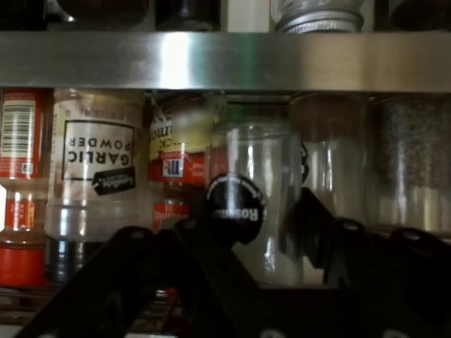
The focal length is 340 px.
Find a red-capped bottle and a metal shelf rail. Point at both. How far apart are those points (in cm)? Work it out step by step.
Red-capped bottle: at (19, 263), depth ≈ 17.9 cm
Metal shelf rail: at (69, 61), depth ≈ 14.9 cm
Offset across the image ≈ 10.2 cm
Depth offset = 17.9 - 14.9 = 3.0 cm
Total distance = sqrt(offset across the image^2 + depth offset^2) = sqrt(10.2^2 + 3.0^2) = 10.6 cm
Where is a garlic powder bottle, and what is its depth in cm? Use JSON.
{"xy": [95, 141], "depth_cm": 15.6}
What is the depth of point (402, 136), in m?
0.18
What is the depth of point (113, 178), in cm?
15.9
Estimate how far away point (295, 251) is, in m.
0.15
